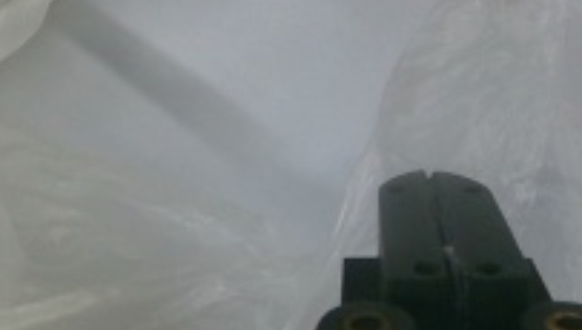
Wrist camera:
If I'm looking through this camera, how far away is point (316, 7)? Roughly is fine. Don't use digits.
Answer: Twenty-three centimetres
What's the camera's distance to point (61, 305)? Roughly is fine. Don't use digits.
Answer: Eighteen centimetres
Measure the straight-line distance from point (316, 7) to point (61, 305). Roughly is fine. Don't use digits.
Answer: Thirteen centimetres
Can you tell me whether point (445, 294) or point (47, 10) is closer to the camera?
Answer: Point (445, 294)
